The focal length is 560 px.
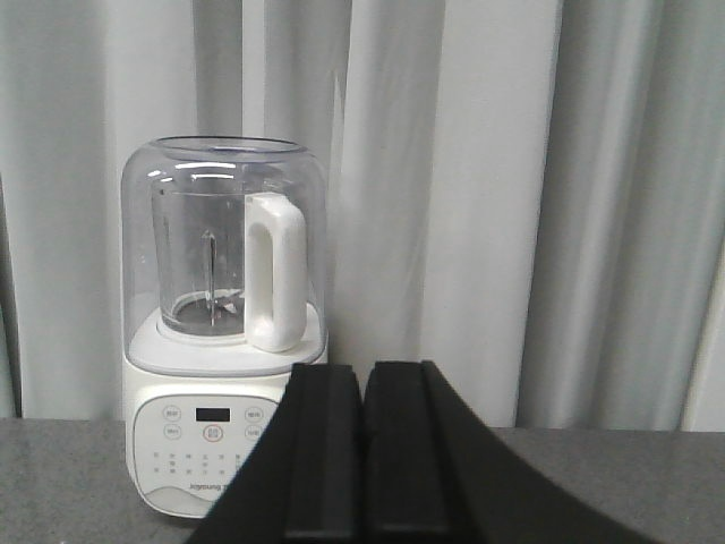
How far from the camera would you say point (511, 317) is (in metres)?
0.700

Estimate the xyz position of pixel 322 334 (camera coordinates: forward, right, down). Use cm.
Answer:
(58.1, -4.3, 8.5)

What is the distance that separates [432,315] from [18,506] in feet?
1.608

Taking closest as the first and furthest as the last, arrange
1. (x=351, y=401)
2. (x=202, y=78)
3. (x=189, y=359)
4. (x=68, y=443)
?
(x=351, y=401) → (x=189, y=359) → (x=202, y=78) → (x=68, y=443)

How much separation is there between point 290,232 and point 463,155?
0.268 m

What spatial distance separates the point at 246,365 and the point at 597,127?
48.5 cm

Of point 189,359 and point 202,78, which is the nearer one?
point 189,359

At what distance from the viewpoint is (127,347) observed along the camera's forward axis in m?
0.547

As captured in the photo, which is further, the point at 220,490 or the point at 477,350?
the point at 477,350

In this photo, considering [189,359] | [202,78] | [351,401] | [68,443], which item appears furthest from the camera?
[68,443]

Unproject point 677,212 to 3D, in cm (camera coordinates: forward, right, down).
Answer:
(69.7, 38.7, -5.1)

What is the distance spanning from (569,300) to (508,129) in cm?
23.2

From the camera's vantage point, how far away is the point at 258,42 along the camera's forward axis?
60.5 centimetres

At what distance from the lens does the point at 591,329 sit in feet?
2.374

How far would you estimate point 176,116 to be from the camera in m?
0.613

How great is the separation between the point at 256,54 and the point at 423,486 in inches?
23.57

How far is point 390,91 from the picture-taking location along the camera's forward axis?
0.628m

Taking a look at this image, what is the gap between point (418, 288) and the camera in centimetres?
70.4

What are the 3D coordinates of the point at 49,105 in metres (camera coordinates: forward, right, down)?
(0.616, -0.343, -0.161)

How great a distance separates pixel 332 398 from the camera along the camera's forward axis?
0.098 metres

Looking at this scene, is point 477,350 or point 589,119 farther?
point 477,350

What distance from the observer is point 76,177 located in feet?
2.127

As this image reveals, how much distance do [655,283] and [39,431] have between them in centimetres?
79.0
